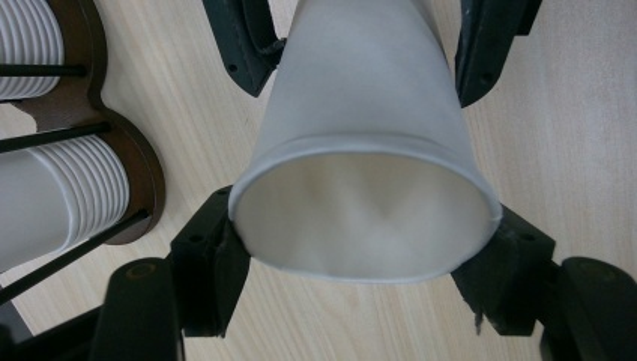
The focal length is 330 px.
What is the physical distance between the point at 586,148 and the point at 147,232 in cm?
28.1

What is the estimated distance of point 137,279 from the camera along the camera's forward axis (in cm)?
5.6

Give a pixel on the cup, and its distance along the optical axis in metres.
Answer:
(361,113), 0.046 metres

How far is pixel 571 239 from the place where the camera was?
17.5cm

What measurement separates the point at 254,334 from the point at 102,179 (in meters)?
0.161

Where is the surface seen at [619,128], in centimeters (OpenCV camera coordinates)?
(14.5, -2.4, 15.4)

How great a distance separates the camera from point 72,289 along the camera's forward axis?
298 millimetres

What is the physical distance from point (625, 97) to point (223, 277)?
192mm

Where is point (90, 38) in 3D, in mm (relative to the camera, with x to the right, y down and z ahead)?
(-140, -87, 199)

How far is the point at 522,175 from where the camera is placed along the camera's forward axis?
17.2 centimetres

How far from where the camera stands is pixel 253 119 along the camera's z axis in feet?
0.660

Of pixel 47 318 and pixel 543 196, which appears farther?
pixel 47 318

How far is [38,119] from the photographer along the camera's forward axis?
0.228 m

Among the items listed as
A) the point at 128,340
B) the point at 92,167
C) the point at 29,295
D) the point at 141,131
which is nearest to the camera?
the point at 128,340

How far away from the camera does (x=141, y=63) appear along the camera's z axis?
207mm

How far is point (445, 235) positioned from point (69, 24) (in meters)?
0.246

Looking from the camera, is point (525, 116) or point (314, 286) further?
point (314, 286)

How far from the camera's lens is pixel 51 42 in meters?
0.197
